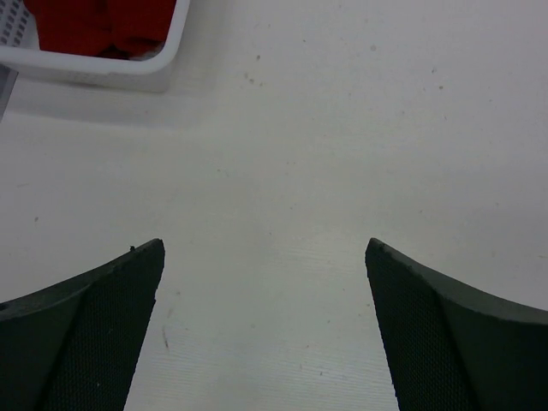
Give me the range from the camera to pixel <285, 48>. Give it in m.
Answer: 0.465 m
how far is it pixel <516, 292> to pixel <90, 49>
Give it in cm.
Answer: 58.9 cm
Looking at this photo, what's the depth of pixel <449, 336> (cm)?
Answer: 7.9 cm
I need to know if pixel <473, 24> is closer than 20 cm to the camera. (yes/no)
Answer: no
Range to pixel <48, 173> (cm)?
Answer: 40.9 cm
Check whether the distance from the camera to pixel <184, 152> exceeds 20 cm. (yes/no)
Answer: yes
